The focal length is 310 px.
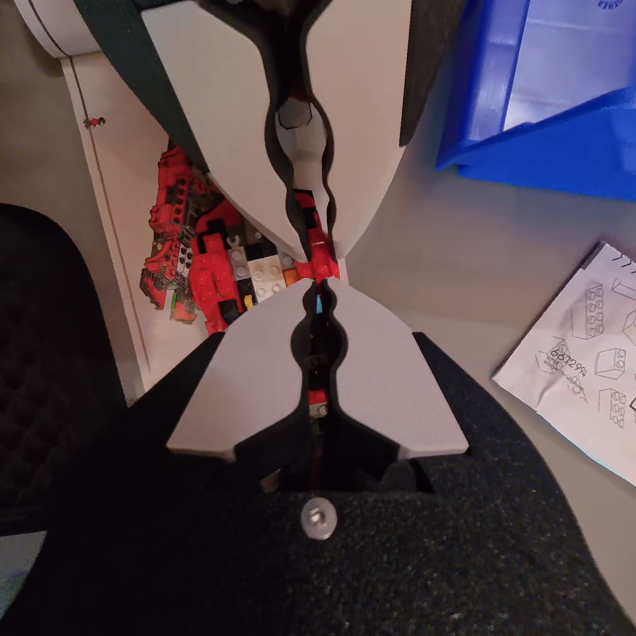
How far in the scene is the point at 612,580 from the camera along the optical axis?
19.7cm

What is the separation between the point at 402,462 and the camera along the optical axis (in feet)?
0.209

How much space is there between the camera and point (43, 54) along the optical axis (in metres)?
0.158

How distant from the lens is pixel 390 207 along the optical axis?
0.539 feet

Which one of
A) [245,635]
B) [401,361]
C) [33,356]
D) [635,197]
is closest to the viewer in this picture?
[245,635]

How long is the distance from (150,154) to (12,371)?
0.135 meters

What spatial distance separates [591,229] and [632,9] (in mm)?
104

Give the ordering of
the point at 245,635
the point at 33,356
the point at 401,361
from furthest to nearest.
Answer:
the point at 33,356, the point at 401,361, the point at 245,635

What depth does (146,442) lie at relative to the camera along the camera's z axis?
2.64 inches

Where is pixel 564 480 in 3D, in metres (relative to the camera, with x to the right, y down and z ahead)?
(0.147, 0.096, 0.187)

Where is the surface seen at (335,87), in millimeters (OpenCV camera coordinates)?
(5, -64, 83)

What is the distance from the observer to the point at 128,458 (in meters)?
0.064

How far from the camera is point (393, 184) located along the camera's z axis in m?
0.162

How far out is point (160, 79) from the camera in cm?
8.2

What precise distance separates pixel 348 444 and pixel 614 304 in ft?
0.594

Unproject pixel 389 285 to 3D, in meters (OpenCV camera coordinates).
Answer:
(0.040, -0.019, 0.172)

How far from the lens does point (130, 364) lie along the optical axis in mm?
187

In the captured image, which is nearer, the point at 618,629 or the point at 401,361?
the point at 618,629

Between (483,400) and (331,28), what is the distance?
9.8 centimetres

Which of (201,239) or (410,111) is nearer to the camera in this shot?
(410,111)

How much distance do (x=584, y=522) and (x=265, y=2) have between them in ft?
0.974

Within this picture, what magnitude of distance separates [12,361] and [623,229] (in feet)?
1.080
